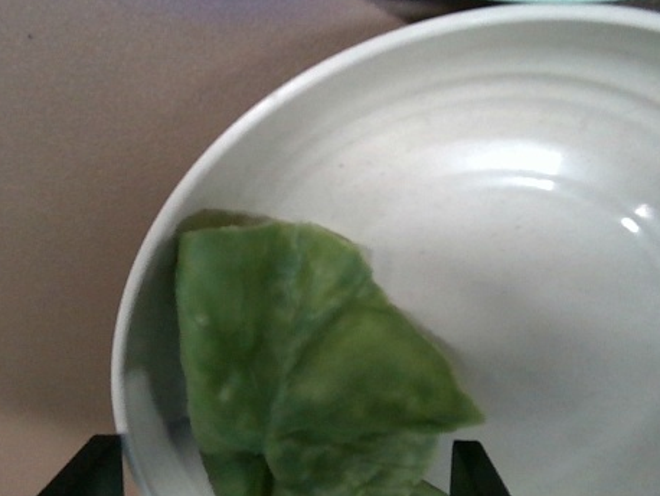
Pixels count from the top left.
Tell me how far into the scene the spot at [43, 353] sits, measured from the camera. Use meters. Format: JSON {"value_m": 0.163}
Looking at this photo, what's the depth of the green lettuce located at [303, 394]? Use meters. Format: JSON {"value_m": 0.133}
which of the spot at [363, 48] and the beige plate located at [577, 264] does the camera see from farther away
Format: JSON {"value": "beige plate located at [577, 264]"}
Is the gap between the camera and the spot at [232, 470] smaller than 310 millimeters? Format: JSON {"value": true}
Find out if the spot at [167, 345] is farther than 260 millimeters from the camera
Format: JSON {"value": false}
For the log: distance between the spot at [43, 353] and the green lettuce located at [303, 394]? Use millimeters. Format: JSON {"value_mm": 84}
